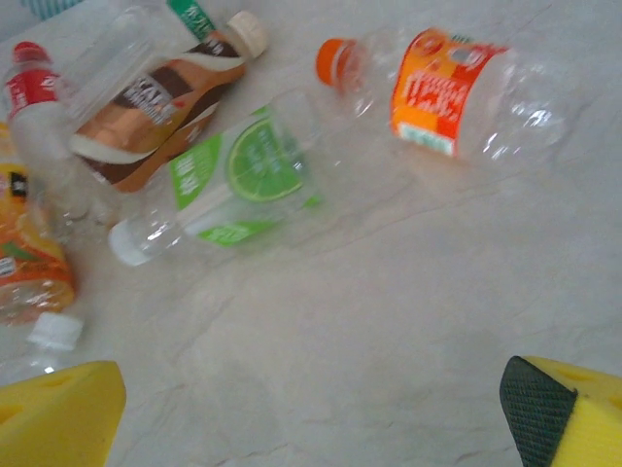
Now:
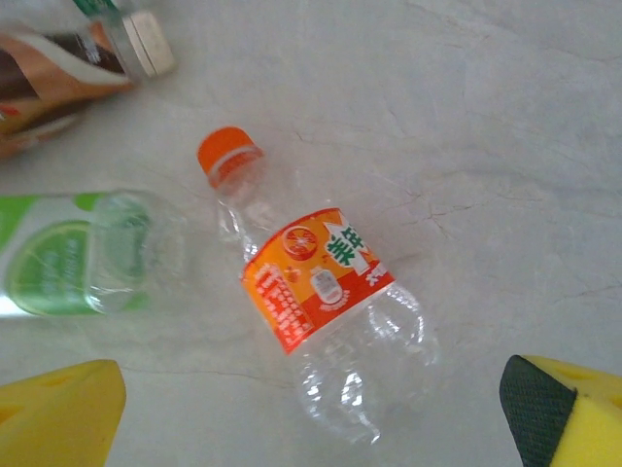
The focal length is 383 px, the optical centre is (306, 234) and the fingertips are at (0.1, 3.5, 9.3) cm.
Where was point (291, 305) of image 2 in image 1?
[442, 86]
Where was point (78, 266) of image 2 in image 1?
[272, 143]
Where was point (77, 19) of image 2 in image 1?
[197, 42]
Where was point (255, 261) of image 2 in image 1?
[398, 86]
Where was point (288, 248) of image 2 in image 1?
[420, 53]
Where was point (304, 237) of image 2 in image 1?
[429, 40]
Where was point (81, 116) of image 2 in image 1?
[218, 102]
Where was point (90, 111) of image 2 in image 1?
[222, 98]
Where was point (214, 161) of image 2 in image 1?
[329, 67]
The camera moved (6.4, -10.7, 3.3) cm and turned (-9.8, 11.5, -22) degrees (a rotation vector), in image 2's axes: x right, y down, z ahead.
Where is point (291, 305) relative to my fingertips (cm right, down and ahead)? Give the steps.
In image 1: (442, 86)
Lens distortion: small
With the camera's turn undone = (442, 86) rotated by (9.8, -11.5, 22) degrees = (425, 69)
Disparity in y = 69 - 305 = -236 px
Pixels from centre = 69 - 234 = -165 px
Depth = (focal length * move down - pixels from centre * move ahead) / disparity = (383 * (-10.7) - (-165) * 3.3) / (-236) = (-4098.1 - (-544.5)) / (-236) = -3553.6 / (-236) = 15.1 cm
Right of the camera = (x - centre x) * depth / focal length = (291 - 306) * 15.1 / 383 = -0.6 cm
Down from the camera = (y - centre y) * depth / focal length = (305 - 234) * 15.1 / 383 = 2.8 cm
Offset = (right, down, depth) - fingertips = (-0.6, 2.8, 15.1) - (0.1, 3.5, 9.3) = (-0.7, -0.7, 5.8) cm
Would closing now pinch that exact spot? no
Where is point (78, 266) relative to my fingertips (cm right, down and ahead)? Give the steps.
In image 1: (272, 143)
Lens distortion: small
With the camera's turn undone = (272, 143) rotated by (9.8, -11.5, 22) degrees = (243, 45)
Disparity in y = 45 - 266 = -221 px
Pixels from centre = 45 - 234 = -189 px
Depth = (focal length * move down - pixels from centre * move ahead) / disparity = (383 * (-10.7) - (-189) * 3.3) / (-221) = (-4098.1 - (-623.7)) / (-221) = -3474.4 / (-221) = 15.7 cm
Right of the camera ~ -9.5 cm
Down from the camera ~ 1.3 cm
Offset = (right, down, depth) - fingertips = (-9.5, 1.3, 15.7) - (0.1, 3.5, 9.3) = (-9.6, -2.2, 6.4) cm
Would closing now pinch that exact spot? no
